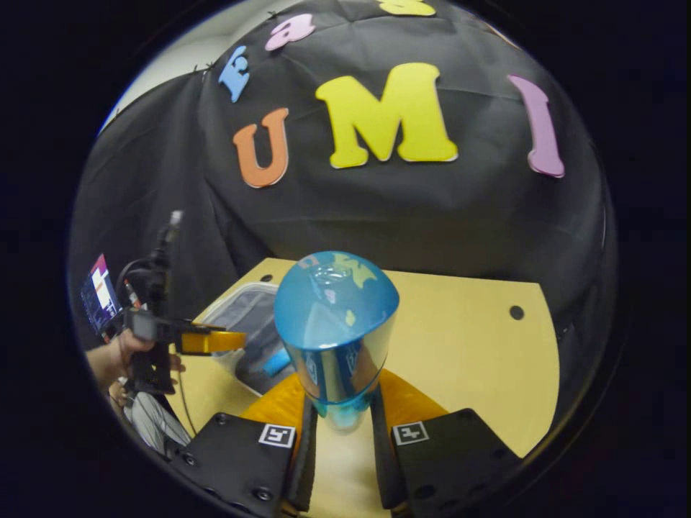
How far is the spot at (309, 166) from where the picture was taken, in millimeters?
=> Relative to the camera, the spot at (309, 166) sits at a depth of 684 mm.
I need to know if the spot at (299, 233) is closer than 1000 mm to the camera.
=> yes
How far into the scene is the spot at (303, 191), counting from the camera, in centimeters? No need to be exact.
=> The camera sees the spot at (303, 191) at a depth of 73 cm.
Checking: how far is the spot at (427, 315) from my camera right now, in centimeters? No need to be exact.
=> The spot at (427, 315) appears at a camera distance of 57 cm.
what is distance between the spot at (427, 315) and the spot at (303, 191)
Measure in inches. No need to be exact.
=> A straight line from the spot at (427, 315) to the spot at (303, 191) would be 22 in long.
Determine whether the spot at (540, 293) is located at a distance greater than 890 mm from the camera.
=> no
